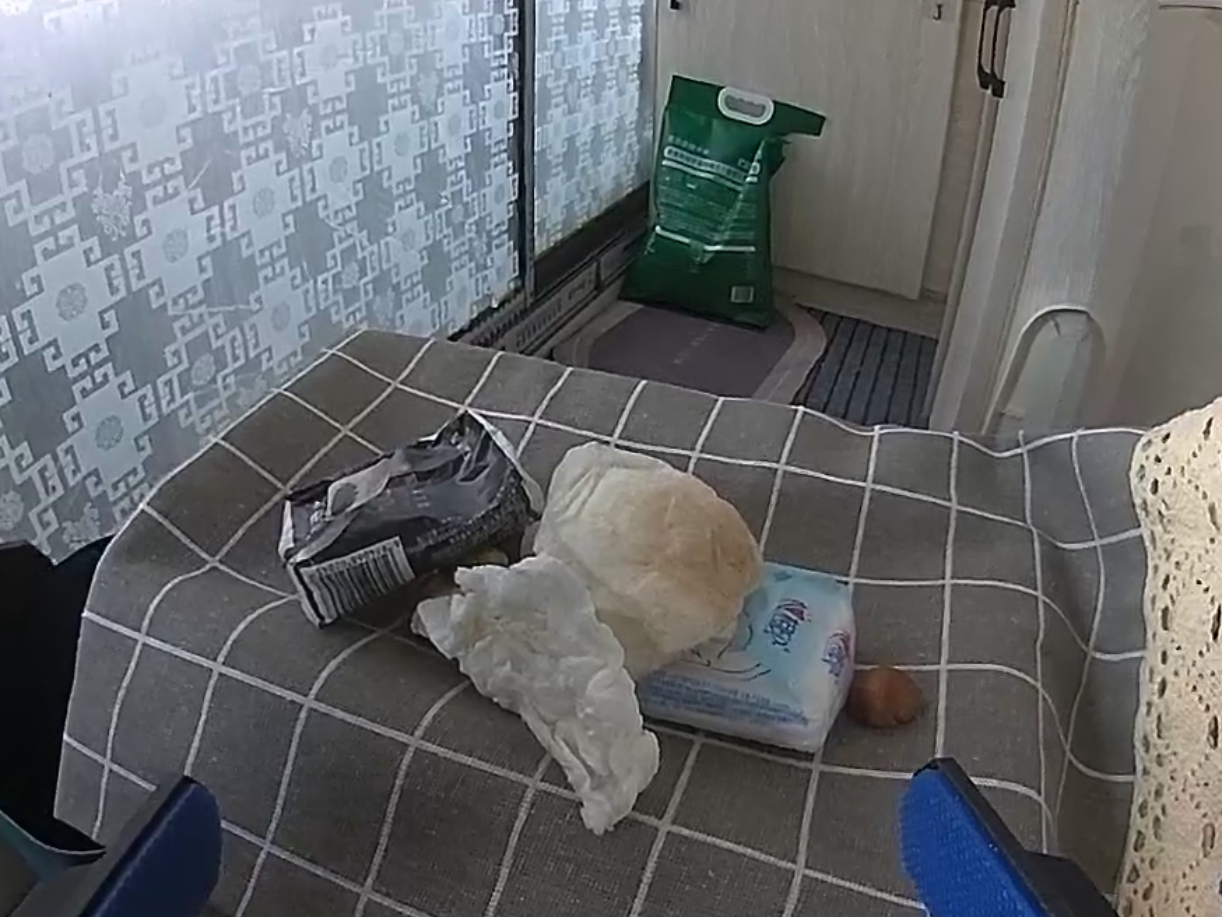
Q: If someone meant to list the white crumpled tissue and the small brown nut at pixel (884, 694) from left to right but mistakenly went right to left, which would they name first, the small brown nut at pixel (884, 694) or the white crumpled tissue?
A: The small brown nut
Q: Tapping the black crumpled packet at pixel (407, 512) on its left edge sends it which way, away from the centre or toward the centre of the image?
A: Toward the centre
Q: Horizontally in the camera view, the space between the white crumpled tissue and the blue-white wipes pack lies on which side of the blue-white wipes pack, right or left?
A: Left
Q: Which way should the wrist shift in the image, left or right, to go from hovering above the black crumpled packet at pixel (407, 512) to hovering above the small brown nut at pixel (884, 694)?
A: Right
